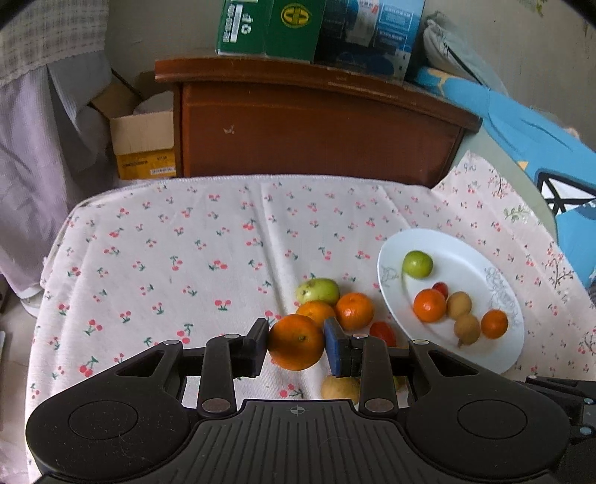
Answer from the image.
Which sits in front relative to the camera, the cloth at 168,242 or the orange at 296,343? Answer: the orange
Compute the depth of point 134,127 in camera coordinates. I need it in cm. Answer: 37.9 cm
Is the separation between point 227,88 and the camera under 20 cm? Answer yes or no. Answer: no
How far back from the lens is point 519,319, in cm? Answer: 25.0 cm
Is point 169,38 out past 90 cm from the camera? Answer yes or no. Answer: no
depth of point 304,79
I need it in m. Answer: 0.278 m
